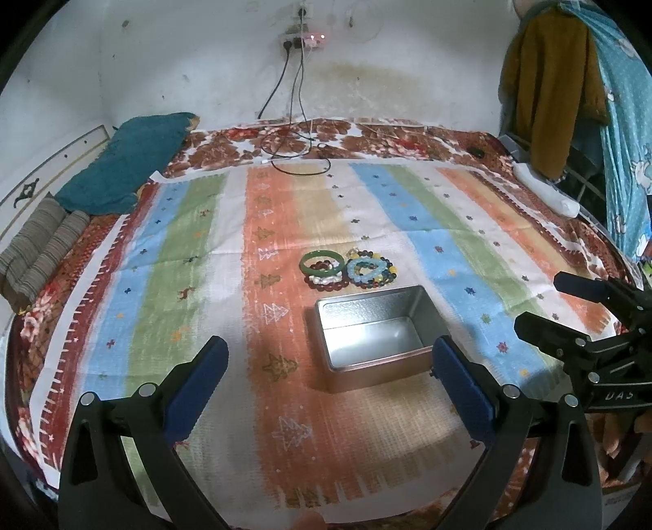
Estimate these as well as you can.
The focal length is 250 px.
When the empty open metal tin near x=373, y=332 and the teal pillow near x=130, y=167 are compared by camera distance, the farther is the teal pillow.
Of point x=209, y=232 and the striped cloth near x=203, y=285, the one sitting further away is point x=209, y=232.
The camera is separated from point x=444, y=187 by 706 millimeters.
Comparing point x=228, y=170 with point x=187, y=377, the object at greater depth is point x=228, y=170.
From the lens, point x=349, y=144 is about 875 millimeters away.
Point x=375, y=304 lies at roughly 315 millimeters from the camera.
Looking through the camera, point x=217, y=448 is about 193 millimeters away.
